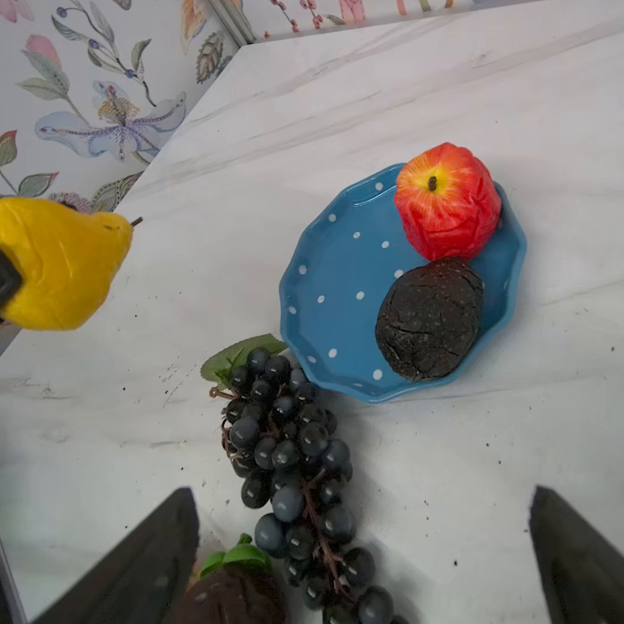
In a left-right flipped copy of this image, is the gripper to the right or left of the apple?

right

If the apple were shoved to the left across the picture, would it head toward the edge or the middle?

the middle

